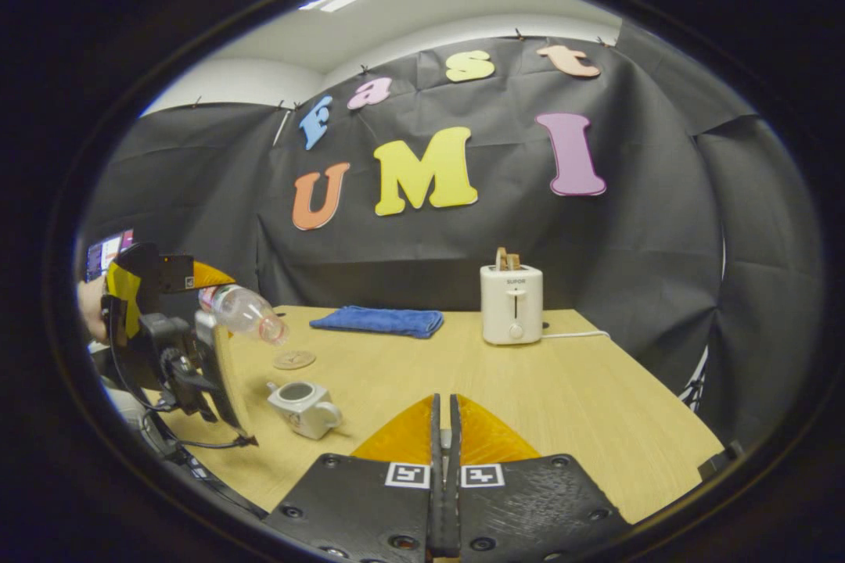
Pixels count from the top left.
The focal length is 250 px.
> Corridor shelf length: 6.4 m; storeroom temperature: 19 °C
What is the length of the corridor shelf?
6.4 m
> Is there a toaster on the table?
Yes, there is.
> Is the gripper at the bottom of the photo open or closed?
The gripper is closed, or very nearly so.
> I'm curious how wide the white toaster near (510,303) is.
~11.5 cm.
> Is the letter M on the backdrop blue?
No, the letter M is yellow.
